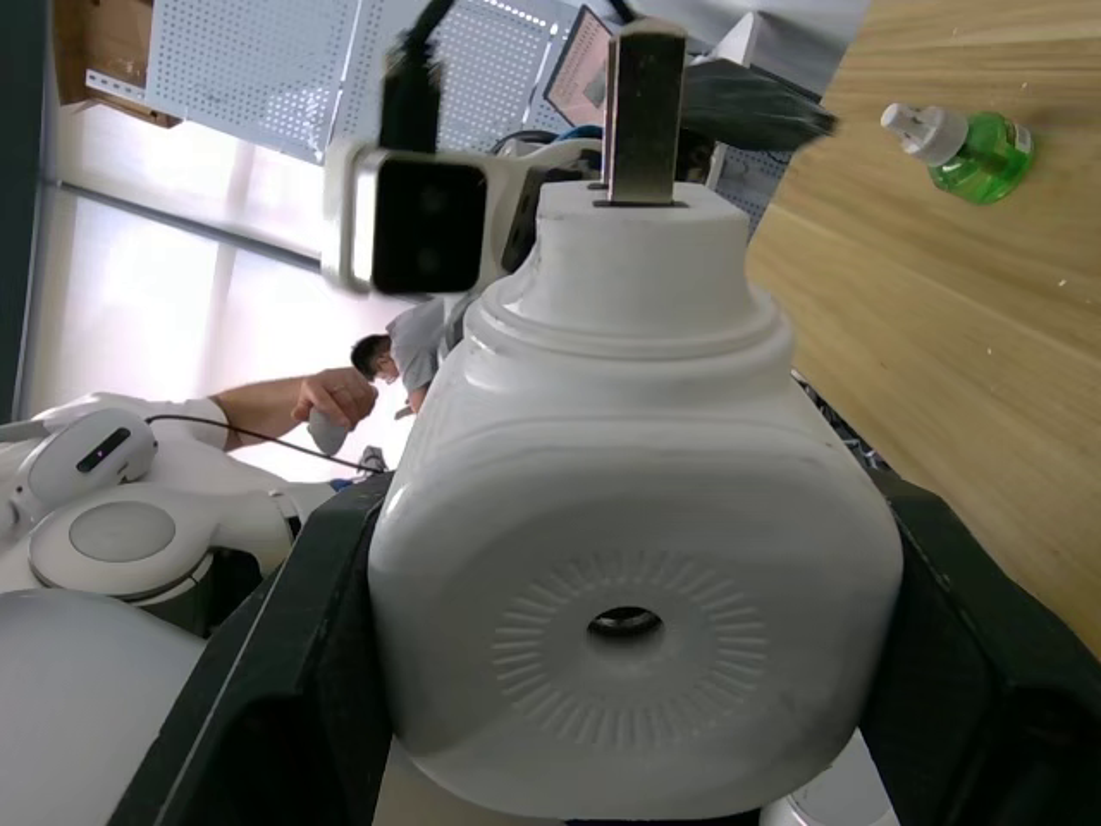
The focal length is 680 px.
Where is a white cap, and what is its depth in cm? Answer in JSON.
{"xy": [934, 133], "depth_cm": 37.6}
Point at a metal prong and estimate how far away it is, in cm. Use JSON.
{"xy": [647, 61], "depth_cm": 6.9}
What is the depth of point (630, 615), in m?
0.08
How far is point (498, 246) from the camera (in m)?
0.22
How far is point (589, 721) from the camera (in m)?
0.08
